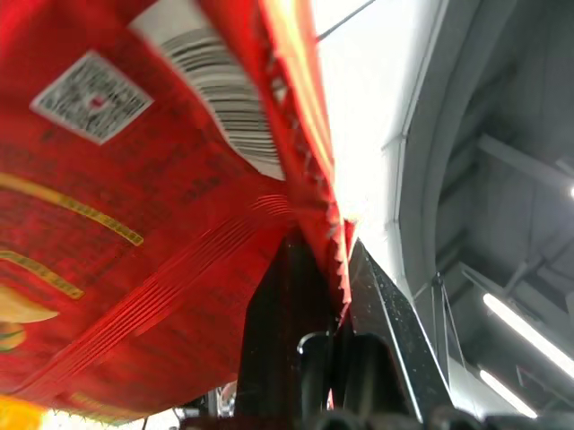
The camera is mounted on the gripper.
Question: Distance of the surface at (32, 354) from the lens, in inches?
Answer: roughly 5.3 in

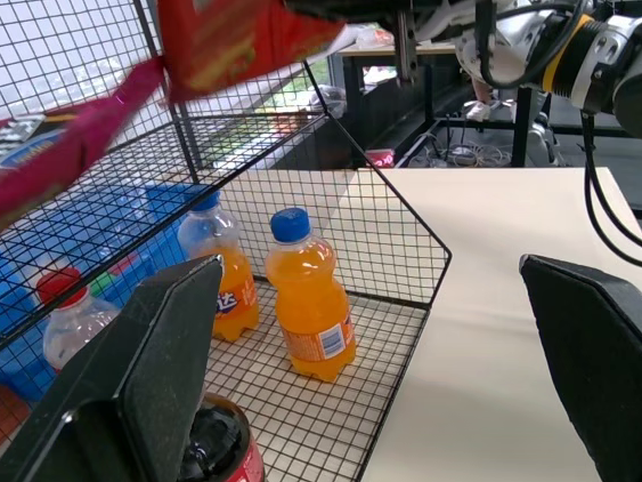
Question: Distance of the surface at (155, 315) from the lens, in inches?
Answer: roughly 2.8 in

